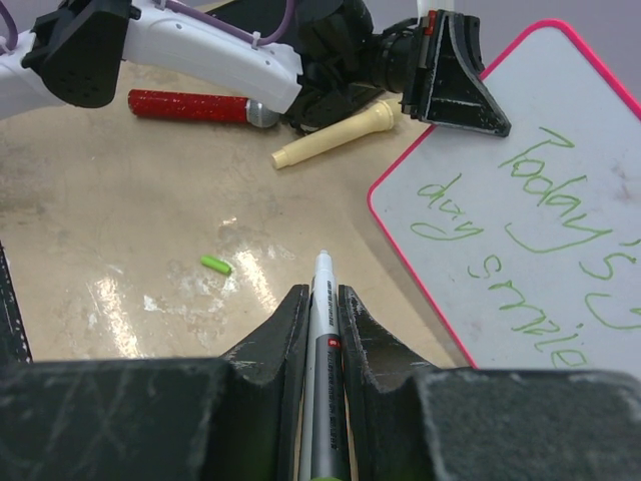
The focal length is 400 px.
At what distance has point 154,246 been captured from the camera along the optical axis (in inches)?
21.04

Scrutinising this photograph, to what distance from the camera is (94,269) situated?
511 mm

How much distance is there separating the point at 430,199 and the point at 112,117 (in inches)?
20.41

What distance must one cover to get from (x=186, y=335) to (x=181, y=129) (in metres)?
0.33

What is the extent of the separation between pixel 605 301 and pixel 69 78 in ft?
1.75

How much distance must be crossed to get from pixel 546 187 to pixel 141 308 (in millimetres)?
475

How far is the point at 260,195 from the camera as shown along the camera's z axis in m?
0.59

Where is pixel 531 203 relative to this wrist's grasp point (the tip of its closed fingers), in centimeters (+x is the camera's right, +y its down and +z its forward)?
(19.3, -5.8, 22.1)

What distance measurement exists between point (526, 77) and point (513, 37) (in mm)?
286

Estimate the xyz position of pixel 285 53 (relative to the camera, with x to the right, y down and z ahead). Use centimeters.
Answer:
(-4.7, -21.3, 43.3)

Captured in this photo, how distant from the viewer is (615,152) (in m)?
0.32

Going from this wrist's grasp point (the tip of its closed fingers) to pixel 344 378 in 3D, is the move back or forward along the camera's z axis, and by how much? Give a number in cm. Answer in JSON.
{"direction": "back", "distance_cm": 4.3}

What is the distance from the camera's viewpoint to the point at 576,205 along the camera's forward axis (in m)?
0.34

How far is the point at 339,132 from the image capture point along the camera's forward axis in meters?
0.62

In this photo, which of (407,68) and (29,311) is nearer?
(407,68)

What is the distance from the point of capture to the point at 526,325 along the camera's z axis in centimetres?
40.2

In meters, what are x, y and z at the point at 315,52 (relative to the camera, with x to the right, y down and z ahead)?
(-0.014, -0.208, 0.420)

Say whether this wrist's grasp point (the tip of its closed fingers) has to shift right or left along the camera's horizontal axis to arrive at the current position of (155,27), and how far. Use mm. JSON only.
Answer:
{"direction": "left", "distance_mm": 157}

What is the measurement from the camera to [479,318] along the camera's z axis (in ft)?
1.43

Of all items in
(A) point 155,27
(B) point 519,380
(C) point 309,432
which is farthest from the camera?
(A) point 155,27

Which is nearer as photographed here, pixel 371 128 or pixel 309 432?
pixel 309 432

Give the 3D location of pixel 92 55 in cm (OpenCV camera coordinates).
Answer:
(-21.3, -17.3, 35.2)

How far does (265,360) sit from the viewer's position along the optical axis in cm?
7.9

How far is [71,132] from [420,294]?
1.908 feet

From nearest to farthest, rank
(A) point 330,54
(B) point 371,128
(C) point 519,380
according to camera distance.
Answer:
(C) point 519,380
(A) point 330,54
(B) point 371,128

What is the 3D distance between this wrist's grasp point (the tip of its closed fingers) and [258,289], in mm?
386
